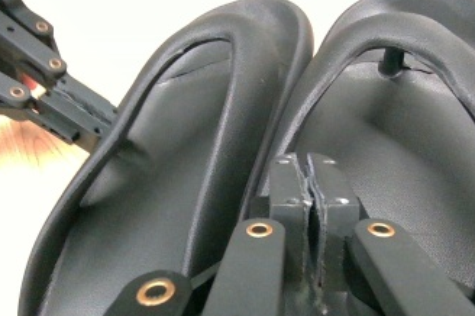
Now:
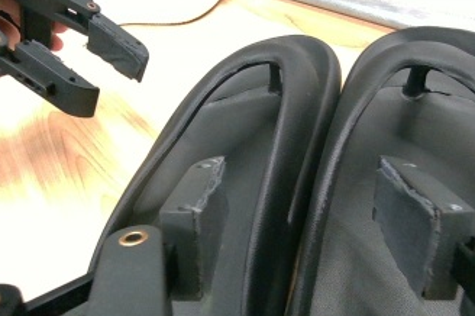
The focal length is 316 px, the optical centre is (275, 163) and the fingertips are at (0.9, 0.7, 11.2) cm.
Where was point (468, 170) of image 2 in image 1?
[441, 167]
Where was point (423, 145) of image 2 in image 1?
[395, 135]
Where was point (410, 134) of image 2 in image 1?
[382, 120]
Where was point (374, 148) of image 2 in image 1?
[339, 136]
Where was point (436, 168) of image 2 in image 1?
[405, 163]
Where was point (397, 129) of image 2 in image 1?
[368, 114]
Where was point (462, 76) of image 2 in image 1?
[435, 63]
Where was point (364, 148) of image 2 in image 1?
[328, 136]
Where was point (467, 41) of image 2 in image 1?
[457, 5]
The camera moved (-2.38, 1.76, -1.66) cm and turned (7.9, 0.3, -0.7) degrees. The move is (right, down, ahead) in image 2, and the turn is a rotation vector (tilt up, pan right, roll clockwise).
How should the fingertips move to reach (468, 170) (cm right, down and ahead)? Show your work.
Match in image 1: (441, 167)
Lens distortion: small
Without the rotation = (441, 167) rotated by (-7.9, -0.3, 0.7) degrees = (441, 213)
Shift in y = 213 - 170 = 43 px
Pixels from centre = 213 - 163 = 50 px
Depth = (focal length * move down - pixels from centre * move ahead) / shift = (316 * 1.76 - 50 * (-1.66)) / 43 = (556.16 - (-83)) / 43 = 639.16 / 43 = 14.9 cm
Right of the camera = (x - centre x) * depth / focal length = (468 - 275) * 14.9 / 316 = 9.1 cm
Down from the camera = (y - centre y) * depth / focal length = (170 - 163) * 14.9 / 316 = 0.3 cm
From the fingertips = (right, down, depth) - fingertips = (9.1, 0.3, 14.9) - (0.9, 0.7, 11.2) = (8.2, -0.4, 3.7) cm
Between the fingers? no
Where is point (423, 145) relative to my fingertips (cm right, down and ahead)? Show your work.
Match in image 1: (395, 135)
Lens distortion: small
Without the rotation = (395, 135) rotated by (-7.9, -0.3, 0.7) degrees = (393, 180)
Shift in y = 180 - 145 = 35 px
Pixels from centre = 180 - 163 = 17 px
Depth = (focal length * move down - pixels from centre * move ahead) / shift = (316 * 1.76 - 17 * (-1.66)) / 35 = (556.16 - (-28.22)) / 35 = 584.38 / 35 = 16.7 cm
Right of the camera = (x - centre x) * depth / focal length = (423 - 275) * 16.7 / 316 = 7.8 cm
Down from the camera = (y - centre y) * depth / focal length = (145 - 163) * 16.7 / 316 = -1.0 cm
From the fingertips = (right, down, depth) - fingertips = (7.8, -1.0, 16.7) - (0.9, 0.7, 11.2) = (6.9, -1.7, 5.5) cm
Between the fingers? no
